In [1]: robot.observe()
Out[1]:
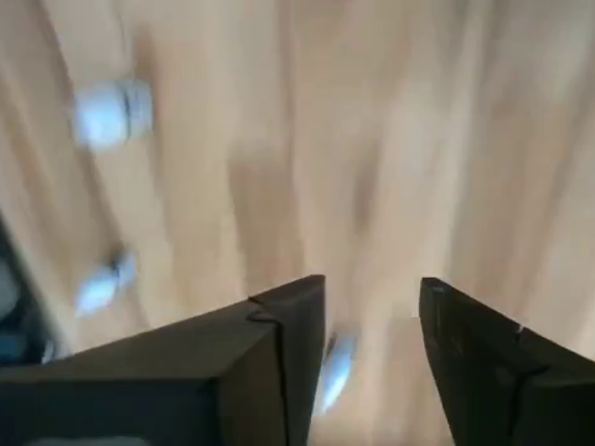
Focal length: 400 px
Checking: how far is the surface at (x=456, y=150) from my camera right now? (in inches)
about 7.8 in
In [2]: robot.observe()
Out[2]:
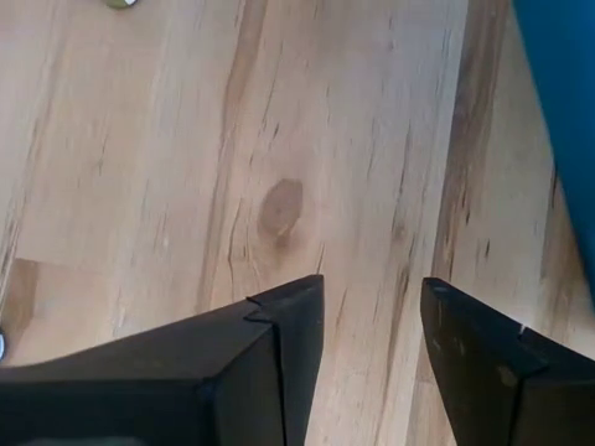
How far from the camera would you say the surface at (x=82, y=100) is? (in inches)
about 7.4 in
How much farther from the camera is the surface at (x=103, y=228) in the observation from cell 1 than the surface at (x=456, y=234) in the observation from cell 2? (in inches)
5.1 in
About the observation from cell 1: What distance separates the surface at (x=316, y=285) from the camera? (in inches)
about 3.9 in
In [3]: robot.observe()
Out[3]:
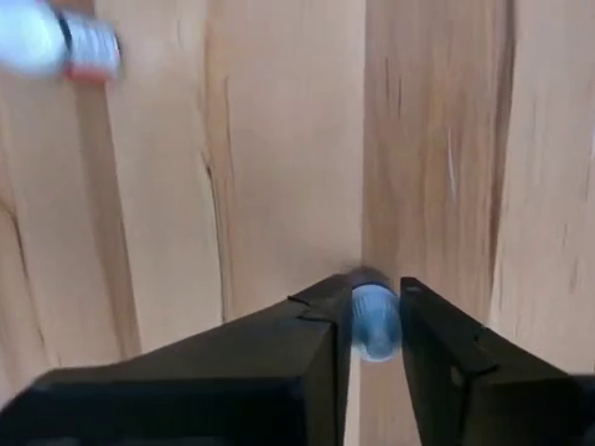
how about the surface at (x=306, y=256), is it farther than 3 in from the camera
yes
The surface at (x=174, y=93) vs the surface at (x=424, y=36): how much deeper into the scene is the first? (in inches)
about 0.9 in
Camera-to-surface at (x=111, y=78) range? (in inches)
about 5.7 in
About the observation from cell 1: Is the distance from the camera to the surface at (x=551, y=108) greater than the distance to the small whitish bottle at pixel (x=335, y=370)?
no
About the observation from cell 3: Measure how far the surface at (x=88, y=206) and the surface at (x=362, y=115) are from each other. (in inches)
about 4.3 in
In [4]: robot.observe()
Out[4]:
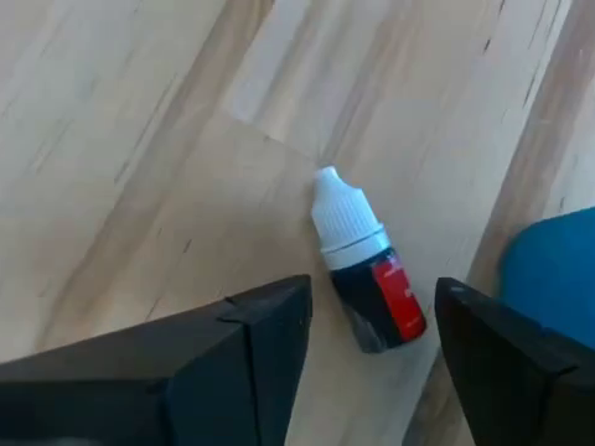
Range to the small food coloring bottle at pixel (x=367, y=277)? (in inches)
about 3.7 in
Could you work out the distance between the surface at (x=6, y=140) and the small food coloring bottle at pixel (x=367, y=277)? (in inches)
about 3.3 in
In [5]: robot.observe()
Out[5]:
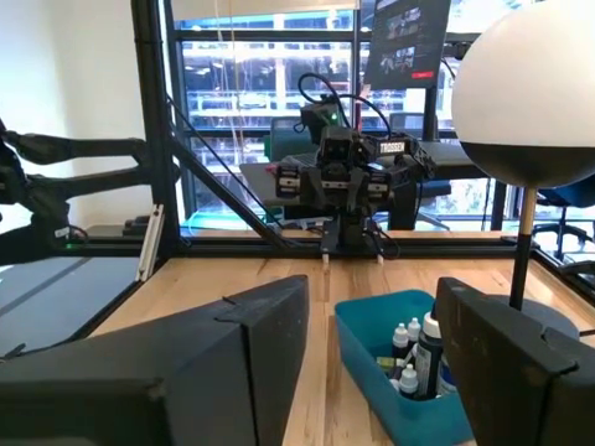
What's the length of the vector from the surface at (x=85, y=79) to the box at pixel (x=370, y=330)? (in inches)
about 130.0 in
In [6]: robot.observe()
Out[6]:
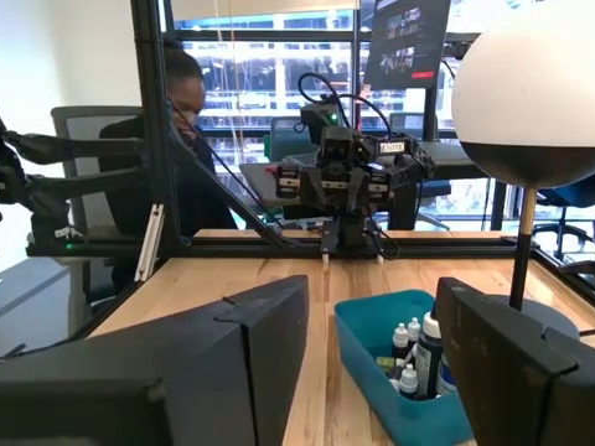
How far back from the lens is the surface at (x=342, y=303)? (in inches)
about 18.6 in
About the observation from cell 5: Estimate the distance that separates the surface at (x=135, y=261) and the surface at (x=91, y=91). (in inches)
about 110.3 in
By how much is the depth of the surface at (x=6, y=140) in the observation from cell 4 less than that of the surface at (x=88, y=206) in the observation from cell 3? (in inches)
2.8 in
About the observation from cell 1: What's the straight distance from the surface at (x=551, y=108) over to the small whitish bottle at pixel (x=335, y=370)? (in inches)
about 9.3 in
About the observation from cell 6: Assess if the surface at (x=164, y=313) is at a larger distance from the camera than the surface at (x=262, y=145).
no
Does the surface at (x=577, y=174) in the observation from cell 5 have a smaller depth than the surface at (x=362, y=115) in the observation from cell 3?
no
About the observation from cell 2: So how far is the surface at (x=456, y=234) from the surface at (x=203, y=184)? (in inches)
about 4.3 in
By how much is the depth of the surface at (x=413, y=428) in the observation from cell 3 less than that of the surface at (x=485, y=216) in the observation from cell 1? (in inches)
2.4 in
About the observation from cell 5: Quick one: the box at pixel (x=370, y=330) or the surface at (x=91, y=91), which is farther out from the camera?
the surface at (x=91, y=91)
